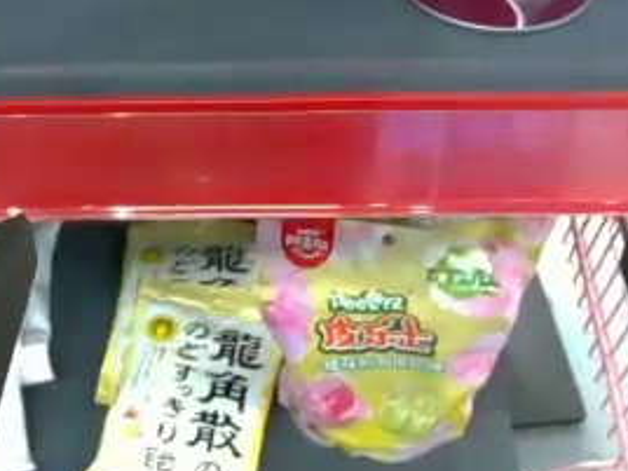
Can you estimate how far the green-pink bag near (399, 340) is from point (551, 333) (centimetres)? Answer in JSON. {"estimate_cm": 71.9}
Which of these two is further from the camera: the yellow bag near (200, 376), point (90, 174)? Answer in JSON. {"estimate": "yellow bag near (200, 376)"}
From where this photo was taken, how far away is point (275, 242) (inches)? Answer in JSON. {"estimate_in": 20.2}
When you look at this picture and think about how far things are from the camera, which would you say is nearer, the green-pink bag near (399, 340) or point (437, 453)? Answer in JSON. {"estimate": "green-pink bag near (399, 340)"}
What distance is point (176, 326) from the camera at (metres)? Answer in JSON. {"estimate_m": 0.644}
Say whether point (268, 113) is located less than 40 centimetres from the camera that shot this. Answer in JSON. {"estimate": true}
